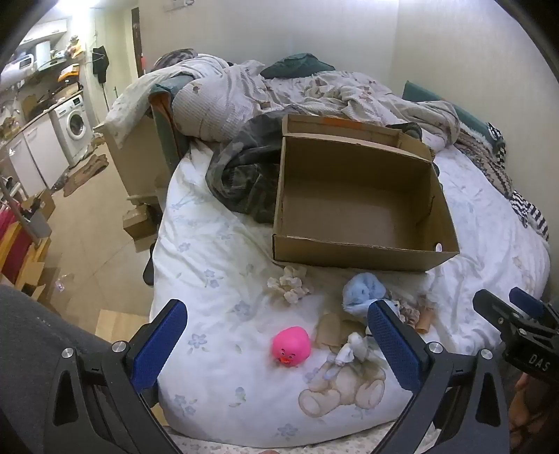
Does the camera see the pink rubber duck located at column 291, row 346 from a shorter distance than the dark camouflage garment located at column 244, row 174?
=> yes
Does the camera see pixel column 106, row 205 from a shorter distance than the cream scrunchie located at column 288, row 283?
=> no
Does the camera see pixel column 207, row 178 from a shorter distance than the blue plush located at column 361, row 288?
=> no
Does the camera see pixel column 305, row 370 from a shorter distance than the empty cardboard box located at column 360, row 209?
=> yes
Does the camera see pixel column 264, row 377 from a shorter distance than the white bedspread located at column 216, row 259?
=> yes
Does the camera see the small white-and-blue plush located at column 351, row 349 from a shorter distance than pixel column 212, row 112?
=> yes
